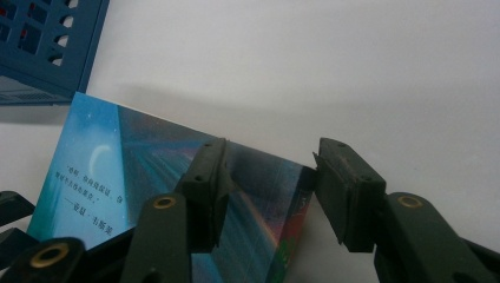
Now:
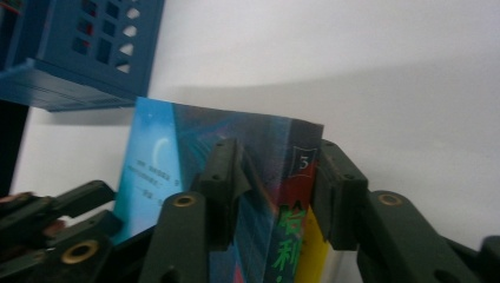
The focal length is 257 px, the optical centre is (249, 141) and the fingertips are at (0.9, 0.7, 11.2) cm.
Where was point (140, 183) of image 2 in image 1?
[71, 195]
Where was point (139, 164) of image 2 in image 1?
[71, 172]
